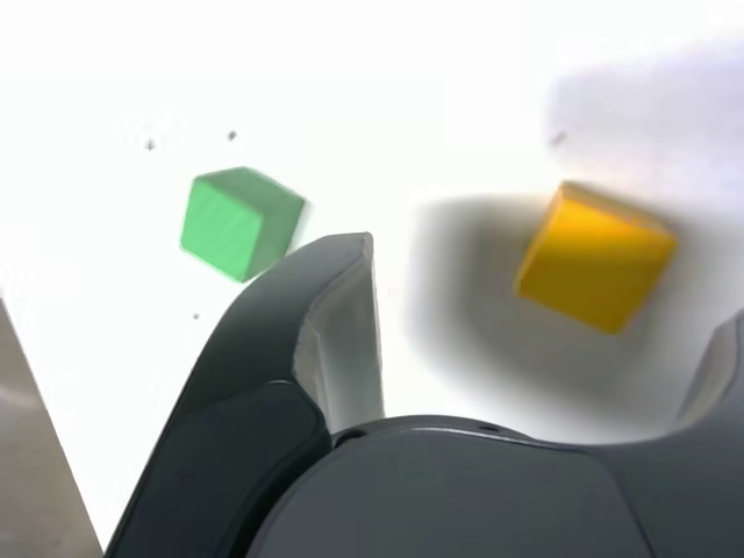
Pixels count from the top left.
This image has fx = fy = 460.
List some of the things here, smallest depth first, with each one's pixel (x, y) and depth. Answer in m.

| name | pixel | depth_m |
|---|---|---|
| yellow cube | [594, 259] | 0.161 |
| green cube | [238, 222] | 0.207 |

